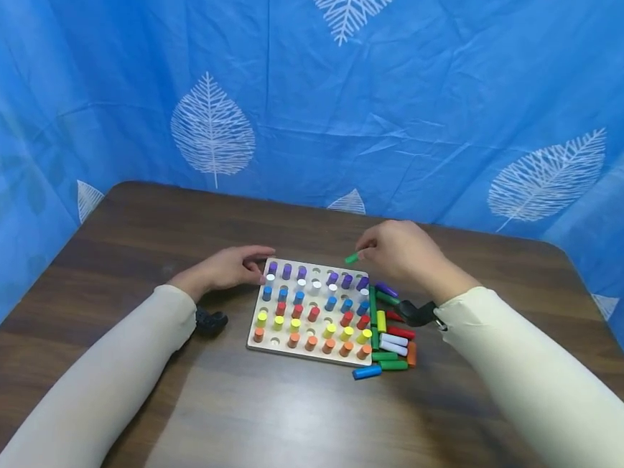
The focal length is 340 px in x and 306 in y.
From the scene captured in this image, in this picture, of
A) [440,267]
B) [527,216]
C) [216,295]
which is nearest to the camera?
[440,267]

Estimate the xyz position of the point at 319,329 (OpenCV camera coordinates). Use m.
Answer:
(0.011, 0.169, 0.539)

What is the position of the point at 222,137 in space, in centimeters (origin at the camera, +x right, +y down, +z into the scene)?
(-17.1, -20.3, 62.7)

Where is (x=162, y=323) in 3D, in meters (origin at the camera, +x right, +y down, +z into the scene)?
(-0.187, 0.124, 0.398)

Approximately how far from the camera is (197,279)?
0.48 meters

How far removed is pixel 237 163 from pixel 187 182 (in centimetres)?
13.5

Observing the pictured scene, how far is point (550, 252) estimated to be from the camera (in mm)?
788

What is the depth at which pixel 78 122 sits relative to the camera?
558 millimetres

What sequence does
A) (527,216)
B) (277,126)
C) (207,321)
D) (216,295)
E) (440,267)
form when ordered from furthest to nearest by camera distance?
(527,216) > (277,126) > (216,295) > (207,321) > (440,267)

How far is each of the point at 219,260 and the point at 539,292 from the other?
590 millimetres

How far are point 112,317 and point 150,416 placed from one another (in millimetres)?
175

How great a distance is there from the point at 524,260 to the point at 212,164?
679 millimetres

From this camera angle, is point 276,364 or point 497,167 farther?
point 497,167

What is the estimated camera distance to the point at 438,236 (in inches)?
31.65

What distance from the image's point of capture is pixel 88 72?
0.53 metres

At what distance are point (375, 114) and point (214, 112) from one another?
27.8 cm

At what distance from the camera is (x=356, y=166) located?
68.3 cm

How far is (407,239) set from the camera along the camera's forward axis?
44.4 cm

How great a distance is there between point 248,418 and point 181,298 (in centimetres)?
20.1

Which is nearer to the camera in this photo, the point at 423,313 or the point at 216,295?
the point at 423,313

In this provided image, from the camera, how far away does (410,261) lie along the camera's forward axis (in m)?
0.43

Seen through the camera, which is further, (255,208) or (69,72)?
(255,208)

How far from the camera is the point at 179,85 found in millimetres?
547
